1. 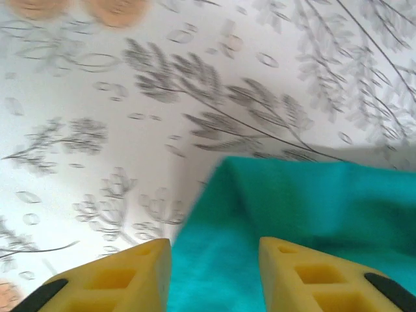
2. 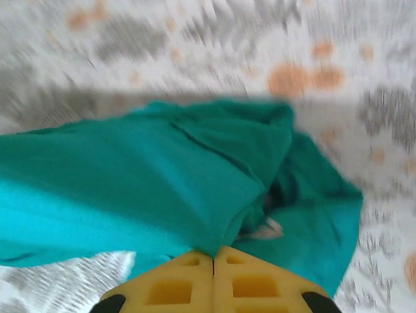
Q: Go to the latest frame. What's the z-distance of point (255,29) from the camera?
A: 356mm, roughly.
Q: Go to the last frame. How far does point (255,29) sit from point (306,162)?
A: Somewhere around 189mm.
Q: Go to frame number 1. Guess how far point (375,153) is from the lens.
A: 107mm from the camera.
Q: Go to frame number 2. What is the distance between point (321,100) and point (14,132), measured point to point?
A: I'd say 420mm.
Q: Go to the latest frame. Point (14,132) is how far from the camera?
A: Approximately 415mm.
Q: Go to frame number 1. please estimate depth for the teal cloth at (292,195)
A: That's 108mm.
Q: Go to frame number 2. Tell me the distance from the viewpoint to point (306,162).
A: About 271mm from the camera.
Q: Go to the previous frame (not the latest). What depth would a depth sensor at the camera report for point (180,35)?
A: Looks like 112mm.
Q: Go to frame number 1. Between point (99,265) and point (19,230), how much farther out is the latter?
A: Around 57mm deeper.
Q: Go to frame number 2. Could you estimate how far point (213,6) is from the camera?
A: Depth: 389mm.
